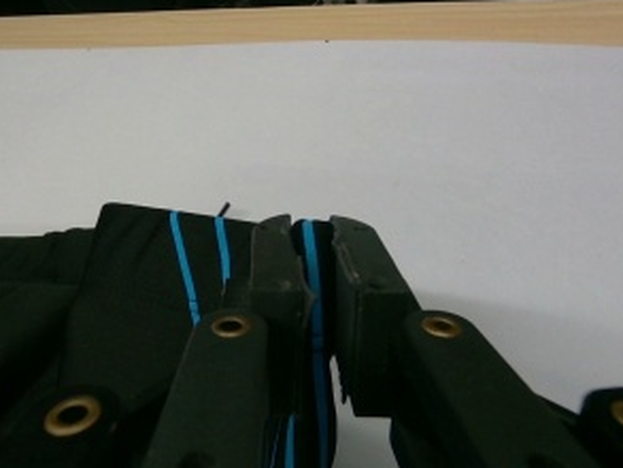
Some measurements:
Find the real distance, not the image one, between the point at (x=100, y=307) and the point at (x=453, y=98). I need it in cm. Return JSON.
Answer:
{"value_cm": 20.3}
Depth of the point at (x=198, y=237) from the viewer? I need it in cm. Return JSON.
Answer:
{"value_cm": 20.1}
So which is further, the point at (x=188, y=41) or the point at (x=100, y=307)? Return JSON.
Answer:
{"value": "point at (x=188, y=41)"}
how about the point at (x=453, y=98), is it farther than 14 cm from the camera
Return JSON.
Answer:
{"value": true}
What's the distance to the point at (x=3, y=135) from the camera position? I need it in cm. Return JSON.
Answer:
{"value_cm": 29.6}
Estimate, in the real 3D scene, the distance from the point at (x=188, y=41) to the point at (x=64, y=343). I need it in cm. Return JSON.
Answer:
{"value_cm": 28.8}
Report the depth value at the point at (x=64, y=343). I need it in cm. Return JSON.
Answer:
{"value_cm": 17.5}
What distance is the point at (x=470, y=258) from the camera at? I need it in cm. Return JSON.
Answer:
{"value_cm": 19.2}
